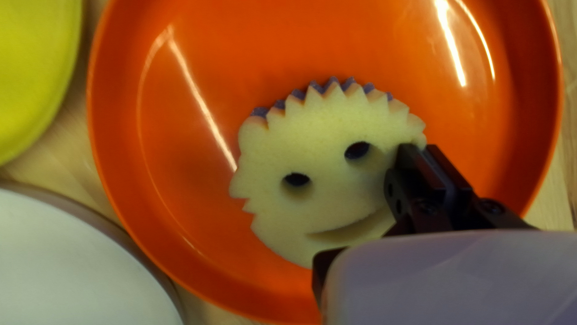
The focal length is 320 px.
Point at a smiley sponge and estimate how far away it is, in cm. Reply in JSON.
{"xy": [315, 171], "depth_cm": 15.9}
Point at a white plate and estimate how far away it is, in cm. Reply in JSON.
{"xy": [59, 270], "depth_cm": 23.9}
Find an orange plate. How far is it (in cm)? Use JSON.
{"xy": [180, 90], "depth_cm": 18.4}
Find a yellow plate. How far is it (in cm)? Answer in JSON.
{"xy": [31, 68], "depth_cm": 17.8}
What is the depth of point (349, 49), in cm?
17.5
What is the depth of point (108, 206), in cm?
22.0
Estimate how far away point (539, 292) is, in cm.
6.5
